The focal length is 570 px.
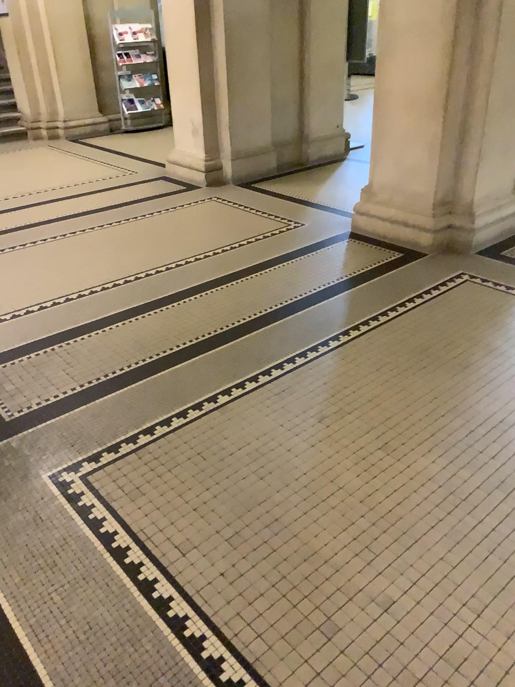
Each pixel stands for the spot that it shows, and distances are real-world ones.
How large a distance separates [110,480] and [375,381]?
48.3 inches

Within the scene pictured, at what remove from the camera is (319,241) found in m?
4.22

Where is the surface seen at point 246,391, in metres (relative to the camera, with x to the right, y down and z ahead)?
(-0.04, 0.25, 2.53)

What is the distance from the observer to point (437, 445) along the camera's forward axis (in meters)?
2.18

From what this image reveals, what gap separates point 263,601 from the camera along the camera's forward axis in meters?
1.61

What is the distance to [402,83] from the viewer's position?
3.73m

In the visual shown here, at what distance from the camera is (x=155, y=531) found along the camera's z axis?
1840mm

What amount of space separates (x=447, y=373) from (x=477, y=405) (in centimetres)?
26

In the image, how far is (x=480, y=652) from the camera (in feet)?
4.82

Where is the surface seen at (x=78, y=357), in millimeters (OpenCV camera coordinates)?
(-888, 104, 2834)

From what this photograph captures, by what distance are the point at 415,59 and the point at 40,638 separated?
3.65m

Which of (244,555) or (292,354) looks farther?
(292,354)

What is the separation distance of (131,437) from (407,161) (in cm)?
276

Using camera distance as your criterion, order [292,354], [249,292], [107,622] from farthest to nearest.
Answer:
1. [249,292]
2. [292,354]
3. [107,622]

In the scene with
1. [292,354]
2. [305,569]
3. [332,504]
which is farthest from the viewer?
[292,354]

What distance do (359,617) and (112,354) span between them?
69.6 inches

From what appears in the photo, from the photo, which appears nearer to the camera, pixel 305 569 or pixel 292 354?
pixel 305 569

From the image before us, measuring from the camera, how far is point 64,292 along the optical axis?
353cm

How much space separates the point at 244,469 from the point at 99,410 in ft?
2.41

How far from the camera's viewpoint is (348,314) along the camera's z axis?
3.17 meters

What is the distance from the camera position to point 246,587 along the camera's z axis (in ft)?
5.40

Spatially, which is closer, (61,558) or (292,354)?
(61,558)

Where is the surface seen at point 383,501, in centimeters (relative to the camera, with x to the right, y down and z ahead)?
(43, 56, 193)
